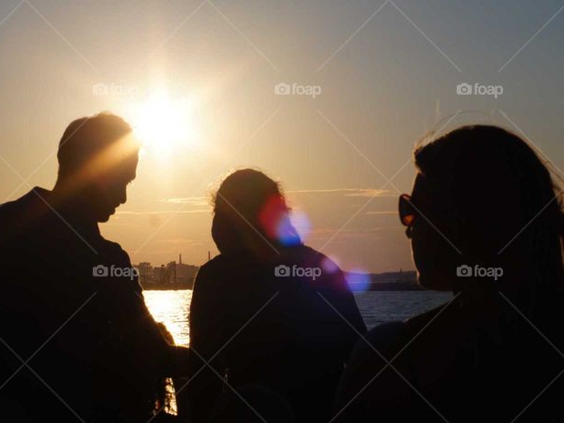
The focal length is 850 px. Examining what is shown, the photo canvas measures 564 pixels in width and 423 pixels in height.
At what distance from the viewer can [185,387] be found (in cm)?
408

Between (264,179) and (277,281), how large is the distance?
19.7 inches

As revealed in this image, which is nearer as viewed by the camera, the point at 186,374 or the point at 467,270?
the point at 467,270

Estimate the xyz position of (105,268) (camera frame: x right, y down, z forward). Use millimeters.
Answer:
(-689, 223, 3299)

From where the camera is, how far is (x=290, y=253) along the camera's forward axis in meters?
4.00

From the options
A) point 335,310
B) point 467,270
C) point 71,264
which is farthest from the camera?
point 335,310

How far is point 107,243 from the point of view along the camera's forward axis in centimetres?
340

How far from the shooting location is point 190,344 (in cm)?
420

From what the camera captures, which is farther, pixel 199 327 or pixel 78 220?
pixel 199 327

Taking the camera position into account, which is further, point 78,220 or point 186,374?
point 186,374

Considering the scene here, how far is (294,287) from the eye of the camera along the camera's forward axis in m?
3.95

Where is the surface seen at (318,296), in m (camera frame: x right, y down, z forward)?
(0.17, 0.39, 3.92)

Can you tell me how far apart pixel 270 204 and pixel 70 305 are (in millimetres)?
1203

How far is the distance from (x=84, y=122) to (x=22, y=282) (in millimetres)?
794

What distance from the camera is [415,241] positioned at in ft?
4.80

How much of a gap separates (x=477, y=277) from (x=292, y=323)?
102 inches

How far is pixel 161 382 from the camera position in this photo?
11.8 ft

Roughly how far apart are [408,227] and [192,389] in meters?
2.80

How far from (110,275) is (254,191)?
982 mm

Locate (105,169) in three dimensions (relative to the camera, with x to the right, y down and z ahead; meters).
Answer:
(-0.75, -0.18, 3.58)

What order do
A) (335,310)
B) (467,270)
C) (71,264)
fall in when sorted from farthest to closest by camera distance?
(335,310)
(71,264)
(467,270)

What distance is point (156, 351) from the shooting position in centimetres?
342

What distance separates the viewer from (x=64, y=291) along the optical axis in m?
3.21
